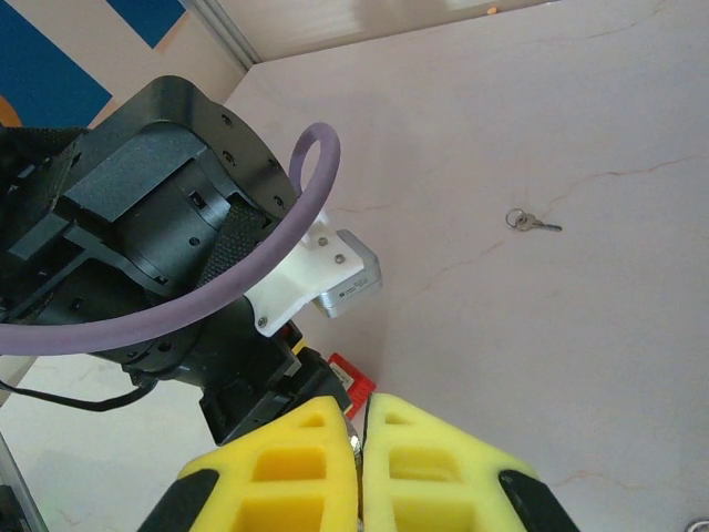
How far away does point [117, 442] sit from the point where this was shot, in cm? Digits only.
44.3
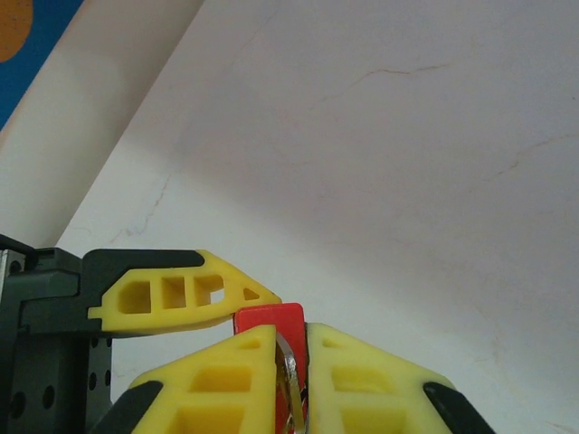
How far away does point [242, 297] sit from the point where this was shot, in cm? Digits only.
12.9
